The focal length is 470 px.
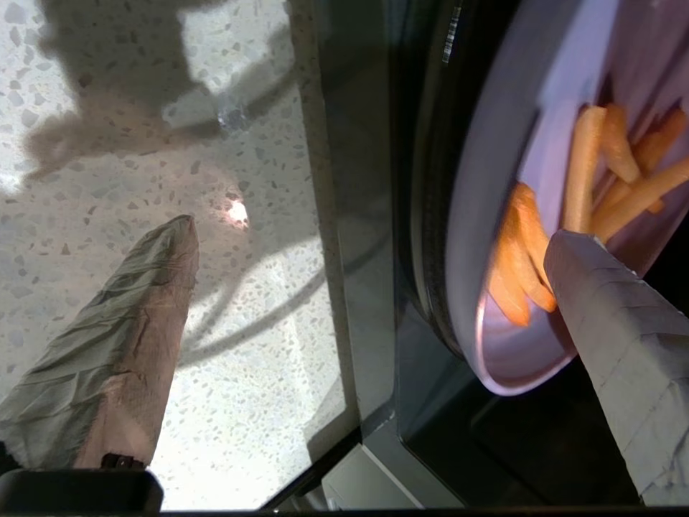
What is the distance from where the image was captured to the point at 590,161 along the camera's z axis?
161mm

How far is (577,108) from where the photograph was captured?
153 millimetres

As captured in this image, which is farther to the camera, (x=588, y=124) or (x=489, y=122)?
(x=588, y=124)

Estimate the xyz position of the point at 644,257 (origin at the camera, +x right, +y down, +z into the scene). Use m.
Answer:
(0.144, -0.001, 0.228)

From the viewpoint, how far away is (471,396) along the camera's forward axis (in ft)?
0.804

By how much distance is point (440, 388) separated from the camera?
22.5 cm

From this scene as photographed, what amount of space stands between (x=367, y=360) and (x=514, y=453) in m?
0.086

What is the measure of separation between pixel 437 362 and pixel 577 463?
0.084 m

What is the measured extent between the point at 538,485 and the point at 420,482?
0.053 m

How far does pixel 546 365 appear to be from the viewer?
7.31 inches

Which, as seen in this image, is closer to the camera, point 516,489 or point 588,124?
point 588,124

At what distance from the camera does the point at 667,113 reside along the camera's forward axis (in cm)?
19.7

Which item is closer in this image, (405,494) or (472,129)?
(472,129)

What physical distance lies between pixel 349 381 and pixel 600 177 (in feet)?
0.558

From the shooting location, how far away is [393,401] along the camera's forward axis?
20.7 cm

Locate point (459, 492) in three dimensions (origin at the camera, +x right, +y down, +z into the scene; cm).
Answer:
(5.2, 10.5, 21.2)

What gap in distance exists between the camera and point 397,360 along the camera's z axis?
0.612ft
